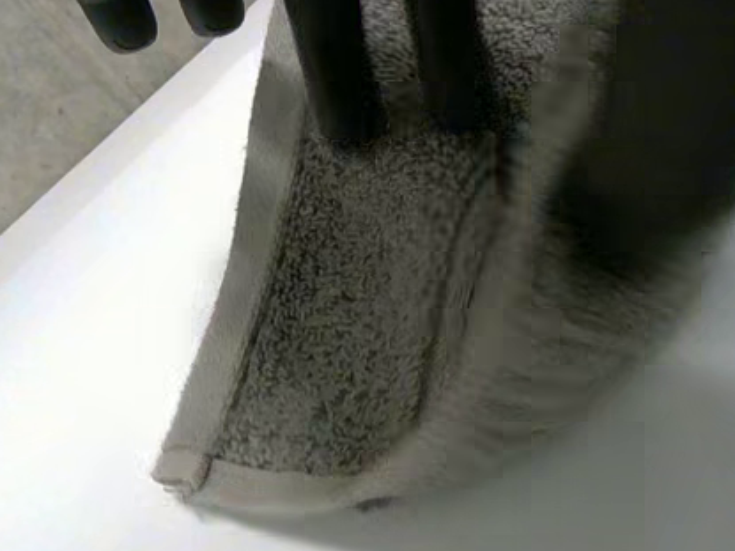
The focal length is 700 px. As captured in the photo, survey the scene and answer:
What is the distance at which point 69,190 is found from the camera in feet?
1.686

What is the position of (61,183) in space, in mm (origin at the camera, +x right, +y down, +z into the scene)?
(-237, -72, 553)

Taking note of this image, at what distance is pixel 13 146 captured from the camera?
54.7cm

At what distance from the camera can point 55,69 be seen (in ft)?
1.815

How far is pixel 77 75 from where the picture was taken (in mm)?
561

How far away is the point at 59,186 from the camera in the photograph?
0.543 m

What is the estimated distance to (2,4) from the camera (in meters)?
0.526

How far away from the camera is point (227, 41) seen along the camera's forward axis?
1.866 ft

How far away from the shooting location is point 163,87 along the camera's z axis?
0.584 m

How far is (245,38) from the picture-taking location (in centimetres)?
54.5
